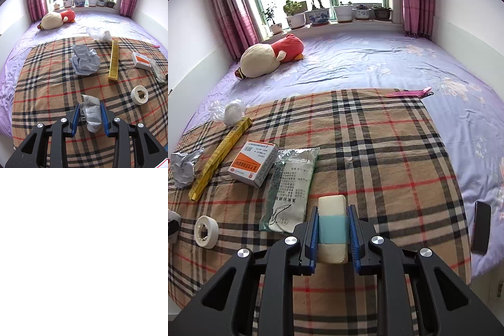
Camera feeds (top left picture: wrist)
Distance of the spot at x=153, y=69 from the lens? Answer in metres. Roughly 0.164 metres.
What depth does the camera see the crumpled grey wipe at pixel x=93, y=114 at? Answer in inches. Looks like 4.0 inches.
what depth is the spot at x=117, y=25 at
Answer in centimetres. About 86.9 centimetres.
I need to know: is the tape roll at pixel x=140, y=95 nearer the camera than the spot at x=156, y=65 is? yes
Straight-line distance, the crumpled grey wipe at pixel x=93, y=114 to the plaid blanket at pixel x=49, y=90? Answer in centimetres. The distance is about 9.9 centimetres.
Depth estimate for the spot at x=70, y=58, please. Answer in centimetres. The camera is 17.4 centimetres from the spot at x=70, y=58.
